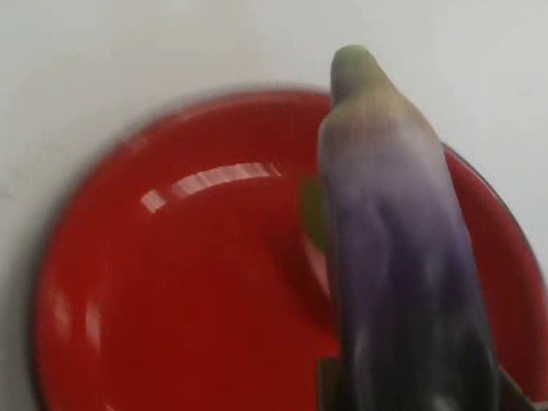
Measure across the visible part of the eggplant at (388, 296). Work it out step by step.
True size ≈ 2.5 cm
Opposite edges: (338, 307), (478, 279)
Apparent size = √((478 - 338)² + (307 - 279)²) = 143 px
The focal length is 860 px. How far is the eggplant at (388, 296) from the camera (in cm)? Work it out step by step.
Distance from the camera = focal length × true size / apparent size = 860 × 2.5 / 143 = 15.0 cm
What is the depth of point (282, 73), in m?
0.480
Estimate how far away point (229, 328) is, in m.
0.413
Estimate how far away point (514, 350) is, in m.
0.427
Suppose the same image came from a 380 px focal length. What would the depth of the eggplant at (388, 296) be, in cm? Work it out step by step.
Distance from the camera = focal length × true size / apparent size = 380 × 2.5 / 143 = 6.6 cm
